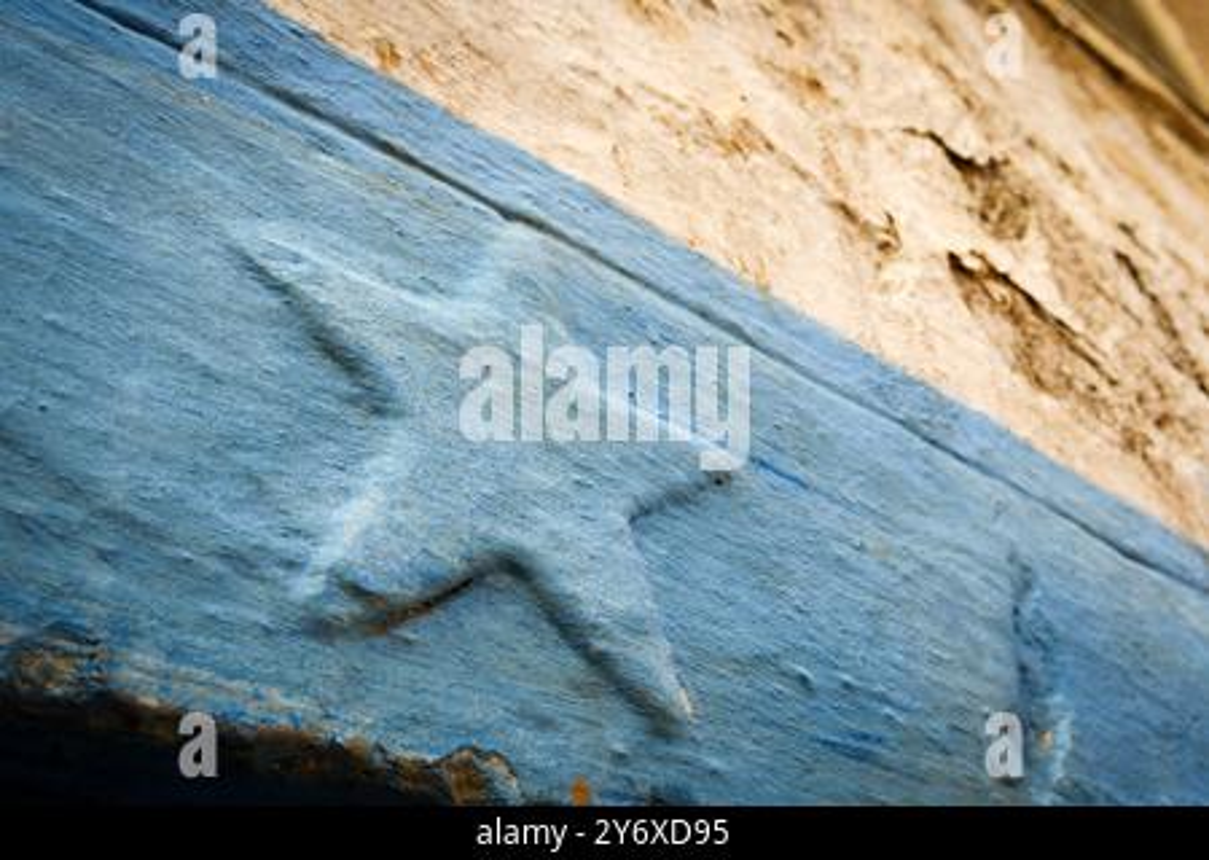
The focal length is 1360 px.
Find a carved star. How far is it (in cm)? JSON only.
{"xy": [463, 479], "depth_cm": 25.5}
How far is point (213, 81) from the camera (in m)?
0.261
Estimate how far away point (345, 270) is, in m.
0.259
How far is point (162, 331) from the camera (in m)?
0.236
